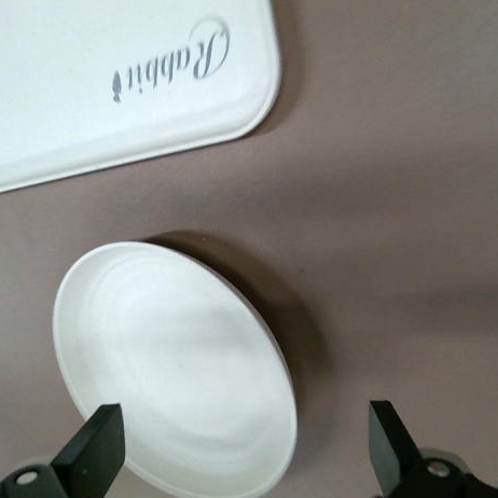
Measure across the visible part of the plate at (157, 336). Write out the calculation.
Real size ≈ 19.2 cm
Edges: (79, 261), (276, 483)
Apparent size = √((276 - 79)² + (483 - 261)²) = 297 px
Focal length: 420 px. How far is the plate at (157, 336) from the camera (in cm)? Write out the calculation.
Distance = focal length · real size / apparent size = 420 · 19.2 / 297 = 27.2 cm
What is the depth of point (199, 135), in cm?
23.4
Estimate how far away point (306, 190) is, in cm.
22.2
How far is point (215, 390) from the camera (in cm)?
29.2
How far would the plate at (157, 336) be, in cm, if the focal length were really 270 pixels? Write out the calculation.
Distance = focal length · real size / apparent size = 270 · 19.2 / 297 = 17.5 cm
